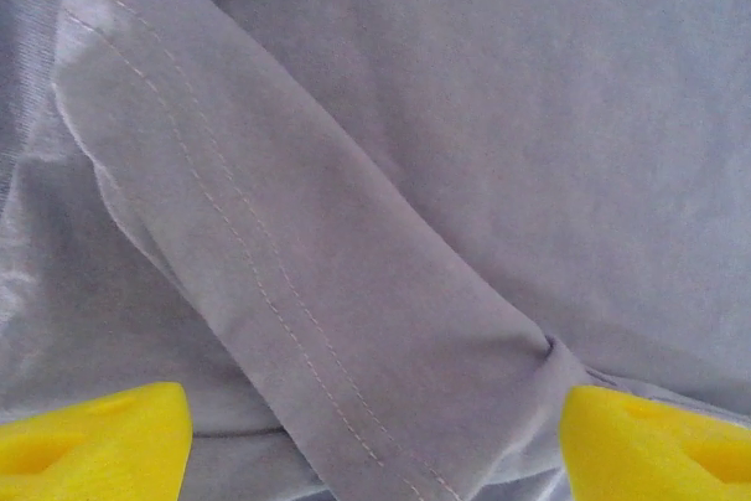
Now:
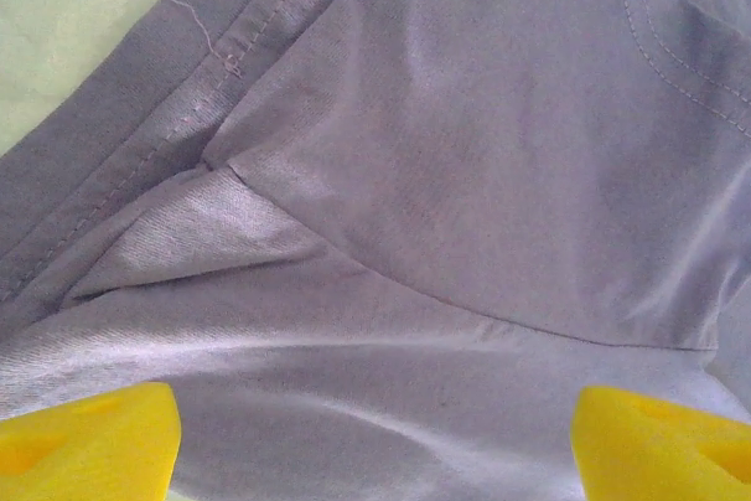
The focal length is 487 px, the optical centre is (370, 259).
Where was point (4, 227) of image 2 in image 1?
out of view
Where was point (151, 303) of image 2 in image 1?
out of view
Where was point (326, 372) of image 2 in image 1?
out of view
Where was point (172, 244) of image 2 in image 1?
out of view
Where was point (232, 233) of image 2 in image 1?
out of view
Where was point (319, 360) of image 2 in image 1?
hidden
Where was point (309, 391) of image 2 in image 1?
out of view
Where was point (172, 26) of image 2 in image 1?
out of view
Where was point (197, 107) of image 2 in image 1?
out of view
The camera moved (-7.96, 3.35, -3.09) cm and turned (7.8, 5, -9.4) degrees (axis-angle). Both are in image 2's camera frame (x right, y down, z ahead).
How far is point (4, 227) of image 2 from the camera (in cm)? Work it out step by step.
Same point in image 1: out of view, so can't triangulate
Estimated depth ≈ 10.3 cm
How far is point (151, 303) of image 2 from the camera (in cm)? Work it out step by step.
Same point in image 1: out of view, so can't triangulate
Estimated depth ≈ 11.8 cm
